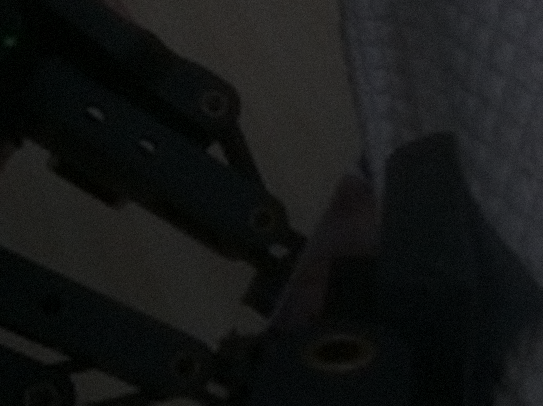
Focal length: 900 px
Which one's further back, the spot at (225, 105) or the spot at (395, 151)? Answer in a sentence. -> When the spot at (225, 105) and the spot at (395, 151) are compared by camera distance, the farther is the spot at (225, 105).
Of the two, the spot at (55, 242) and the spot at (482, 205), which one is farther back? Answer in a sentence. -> Comparing the spot at (482, 205) and the spot at (55, 242), the more distant object is the spot at (55, 242).
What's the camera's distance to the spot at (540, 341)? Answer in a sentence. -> From the viewpoint of this photo, the spot at (540, 341) is 79 mm away.
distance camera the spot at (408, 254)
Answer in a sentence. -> The spot at (408, 254) has a depth from the camera of 77 mm.
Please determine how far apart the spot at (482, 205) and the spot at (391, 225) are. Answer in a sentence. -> As the crow flies, the spot at (482, 205) to the spot at (391, 225) is 11 mm.
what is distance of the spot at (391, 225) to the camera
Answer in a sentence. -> Relative to the camera, the spot at (391, 225) sits at a depth of 81 mm.
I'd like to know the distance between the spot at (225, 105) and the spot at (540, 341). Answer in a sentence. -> The real-world distance between the spot at (225, 105) and the spot at (540, 341) is approximately 99 mm.
